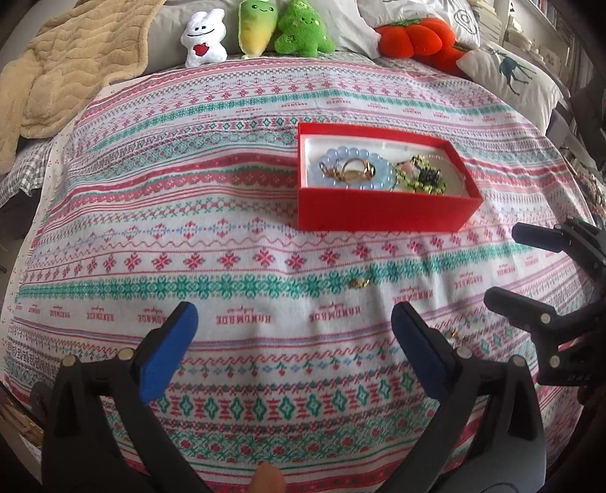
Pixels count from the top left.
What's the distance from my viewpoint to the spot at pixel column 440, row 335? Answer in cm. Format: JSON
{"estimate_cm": 7.3}
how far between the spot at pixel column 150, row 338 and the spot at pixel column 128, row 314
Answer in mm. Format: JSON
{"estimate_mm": 115}
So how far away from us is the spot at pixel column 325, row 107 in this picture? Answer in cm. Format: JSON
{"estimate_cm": 31.6}
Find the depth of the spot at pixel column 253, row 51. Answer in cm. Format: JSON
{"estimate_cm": 44.2}
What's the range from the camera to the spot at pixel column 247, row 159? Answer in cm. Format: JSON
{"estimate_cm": 23.9}
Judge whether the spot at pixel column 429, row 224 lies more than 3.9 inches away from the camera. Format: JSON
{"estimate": true}
